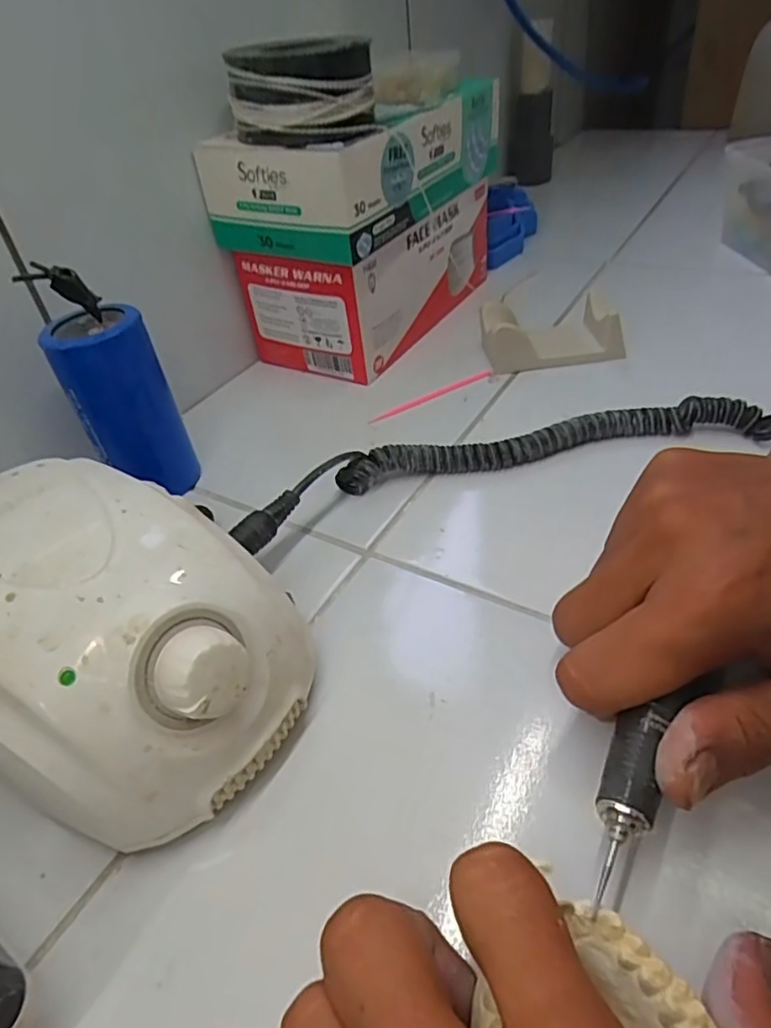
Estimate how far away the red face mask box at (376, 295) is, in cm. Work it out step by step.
Endpoints: (251, 331), (487, 263)
Actual span ≈ 19.4 cm
Span in the image = √((487 − 251)² + (331 − 263)²) = 246 px
Focal length ≈ 610 px
Distance = focal length × actual span ÷ span in the image = 610 × 19.4 ÷ 246 = 48.1 cm
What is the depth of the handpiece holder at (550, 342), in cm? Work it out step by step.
Endpoints: (481, 342), (621, 323)
Actual span ≈ 10.1 cm
Span in the image = √((621 − 481)² + (342 − 323)²) = 141 px
Distance = focal length × actual span ÷ span in the image = 610 × 10.1 ÷ 141 = 43.7 cm
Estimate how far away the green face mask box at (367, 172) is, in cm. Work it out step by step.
Endpoints: (209, 218), (498, 153)
Actual span ≈ 20.9 cm
Span in the image = √((498 − 209)² + (218 − 153)²) = 296 px
Distance = focal length × actual span ÷ span in the image = 610 × 20.9 ÷ 296 = 43.1 cm
